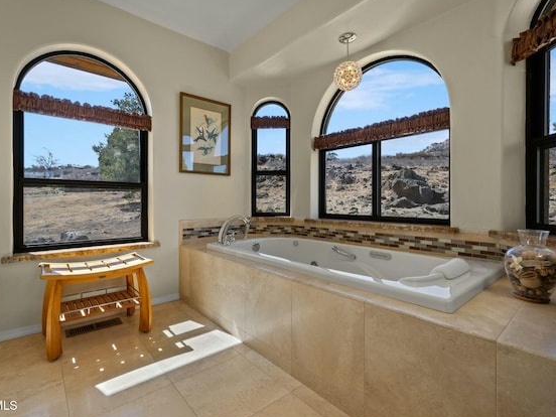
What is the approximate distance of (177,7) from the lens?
2328mm

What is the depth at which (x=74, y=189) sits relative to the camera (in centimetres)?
219

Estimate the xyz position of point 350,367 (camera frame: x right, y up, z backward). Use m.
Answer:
(0.33, -0.73, -1.23)

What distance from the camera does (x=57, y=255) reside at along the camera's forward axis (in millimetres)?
2002

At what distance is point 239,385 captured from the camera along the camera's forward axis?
143 cm

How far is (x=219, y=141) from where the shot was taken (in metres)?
3.00

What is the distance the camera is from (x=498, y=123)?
185 cm

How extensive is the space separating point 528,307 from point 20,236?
10.3ft

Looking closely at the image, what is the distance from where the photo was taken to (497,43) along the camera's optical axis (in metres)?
1.84

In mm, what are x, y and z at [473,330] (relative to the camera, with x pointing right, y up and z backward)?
(672, -422, -946)

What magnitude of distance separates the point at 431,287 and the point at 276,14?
2.55m

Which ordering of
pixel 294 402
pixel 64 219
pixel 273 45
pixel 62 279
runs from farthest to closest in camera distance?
pixel 273 45 → pixel 64 219 → pixel 62 279 → pixel 294 402

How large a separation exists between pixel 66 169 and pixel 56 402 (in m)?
1.71

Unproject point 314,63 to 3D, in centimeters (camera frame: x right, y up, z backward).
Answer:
(36, 147, -273)

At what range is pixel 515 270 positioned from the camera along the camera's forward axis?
1294mm

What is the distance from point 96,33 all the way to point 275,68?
1628 mm

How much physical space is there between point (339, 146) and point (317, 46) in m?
0.96

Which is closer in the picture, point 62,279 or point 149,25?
point 62,279

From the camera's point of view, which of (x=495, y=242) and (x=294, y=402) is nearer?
(x=294, y=402)

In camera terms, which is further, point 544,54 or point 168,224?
point 168,224

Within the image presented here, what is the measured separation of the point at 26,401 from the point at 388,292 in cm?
186

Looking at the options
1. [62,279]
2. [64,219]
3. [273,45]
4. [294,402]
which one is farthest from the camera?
[273,45]

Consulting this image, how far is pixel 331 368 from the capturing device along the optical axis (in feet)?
4.30
